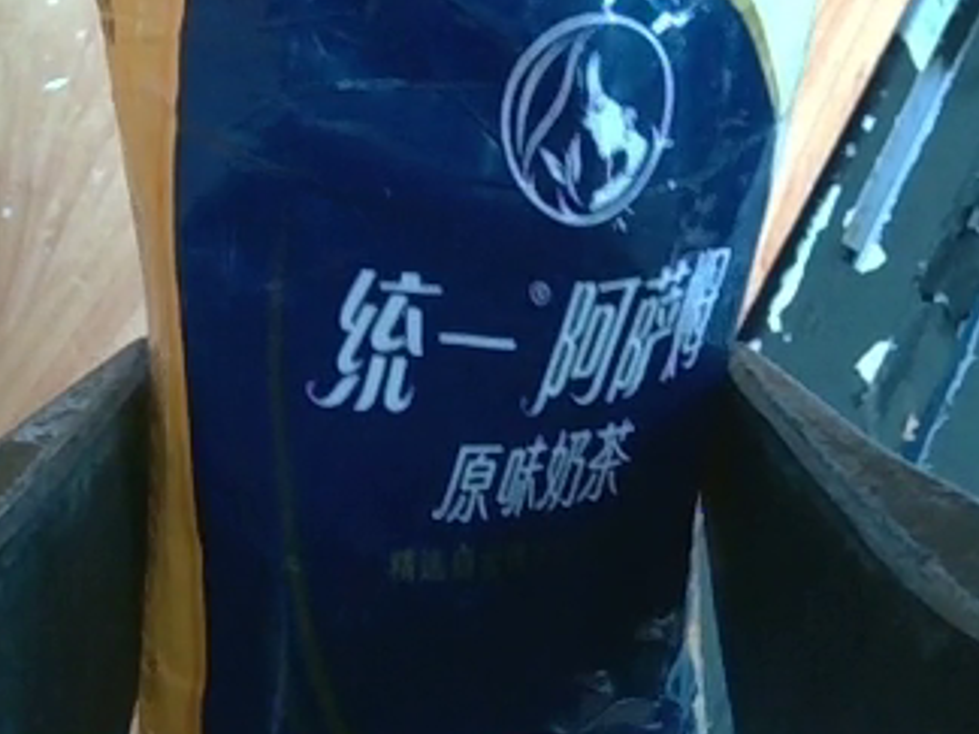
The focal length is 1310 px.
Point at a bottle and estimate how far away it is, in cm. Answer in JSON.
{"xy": [448, 80], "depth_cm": 9.7}
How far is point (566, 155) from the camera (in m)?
0.101
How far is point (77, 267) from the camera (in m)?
0.238
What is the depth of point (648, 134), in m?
0.103
